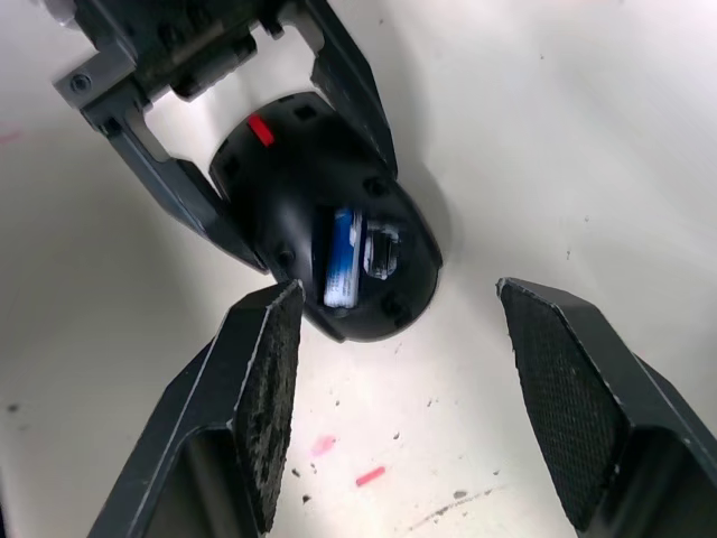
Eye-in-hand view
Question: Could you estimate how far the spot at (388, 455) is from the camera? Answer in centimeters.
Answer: Its depth is about 16.2 cm.

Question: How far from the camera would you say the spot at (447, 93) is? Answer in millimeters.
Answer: Looks like 184 mm.

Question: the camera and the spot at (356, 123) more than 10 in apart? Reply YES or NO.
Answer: NO

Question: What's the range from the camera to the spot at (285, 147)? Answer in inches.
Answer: Around 6.2 in.

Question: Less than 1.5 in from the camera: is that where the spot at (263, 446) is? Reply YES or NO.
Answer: NO

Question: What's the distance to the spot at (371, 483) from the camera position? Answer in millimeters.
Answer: Roughly 161 mm from the viewpoint.

